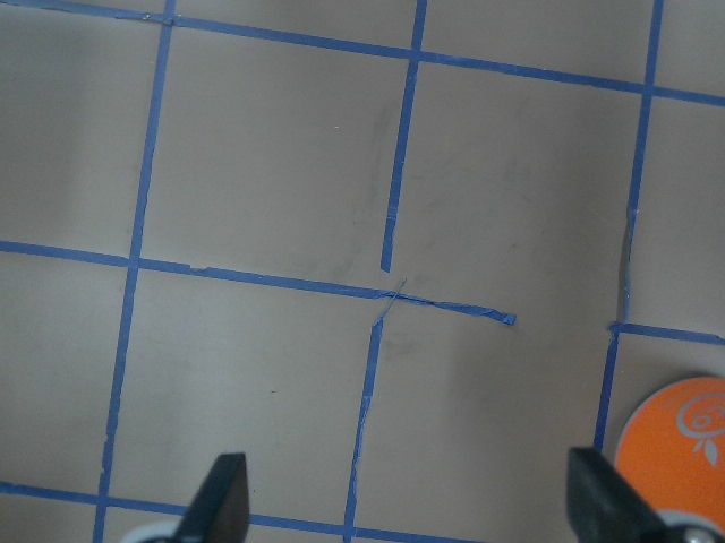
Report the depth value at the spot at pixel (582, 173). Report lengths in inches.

The depth is 20.4 inches.

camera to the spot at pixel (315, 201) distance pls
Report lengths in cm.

It's 51.4 centimeters away.

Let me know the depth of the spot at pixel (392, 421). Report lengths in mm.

It's about 520 millimeters away.

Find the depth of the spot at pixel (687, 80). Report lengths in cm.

Looks like 52.0 centimeters.

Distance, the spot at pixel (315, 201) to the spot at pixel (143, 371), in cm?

~23.6 centimeters

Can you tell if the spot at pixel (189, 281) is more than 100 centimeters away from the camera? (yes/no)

no

